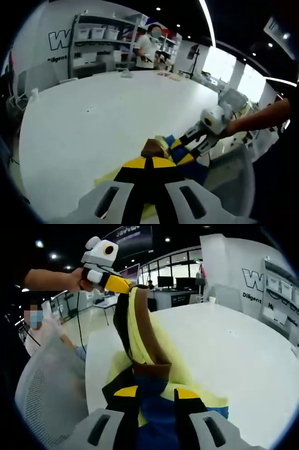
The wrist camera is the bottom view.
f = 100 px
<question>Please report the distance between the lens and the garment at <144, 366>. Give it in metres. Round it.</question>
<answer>Around 0.13 metres.</answer>
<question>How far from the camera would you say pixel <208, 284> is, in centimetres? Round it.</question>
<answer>It's roughly 193 centimetres from the lens.</answer>
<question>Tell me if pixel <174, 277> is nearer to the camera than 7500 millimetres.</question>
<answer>Yes</answer>
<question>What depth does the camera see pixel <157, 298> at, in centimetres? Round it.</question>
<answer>Pixel <157, 298> sits about 233 centimetres away.</answer>
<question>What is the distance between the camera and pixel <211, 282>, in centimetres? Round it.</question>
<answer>182 centimetres from the camera.</answer>
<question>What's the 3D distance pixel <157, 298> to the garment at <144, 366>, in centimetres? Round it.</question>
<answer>Estimated: 249 centimetres.</answer>
